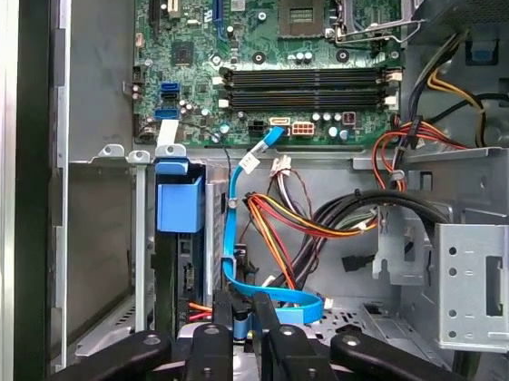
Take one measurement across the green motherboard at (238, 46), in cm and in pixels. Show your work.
Real size ~ 24.0 cm
Edge pixels: (135, 46), (399, 46)
Size in the image = 399 - 135 = 264 px
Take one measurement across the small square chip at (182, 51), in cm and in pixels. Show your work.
Real size ~ 2.2 cm
Edge pixels: (182, 42), (182, 65)
Size in the image = 65 - 42 = 23 px
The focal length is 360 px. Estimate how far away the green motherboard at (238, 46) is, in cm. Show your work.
Distance from the camera = focal length * real size / size in the image = 360 * 24.0 / 264 = 32.7 cm
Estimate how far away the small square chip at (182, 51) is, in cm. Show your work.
Distance from the camera = focal length * real size / size in the image = 360 * 2.2 / 23 = 34.4 cm
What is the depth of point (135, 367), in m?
0.094
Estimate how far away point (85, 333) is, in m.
0.237
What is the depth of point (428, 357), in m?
0.243
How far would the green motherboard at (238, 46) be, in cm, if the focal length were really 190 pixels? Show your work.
Distance from the camera = focal length * real size / size in the image = 190 * 24.0 / 264 = 17.3 cm
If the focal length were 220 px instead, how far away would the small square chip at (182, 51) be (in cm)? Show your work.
Distance from the camera = focal length * real size / size in the image = 220 * 2.2 / 23 = 21.0 cm
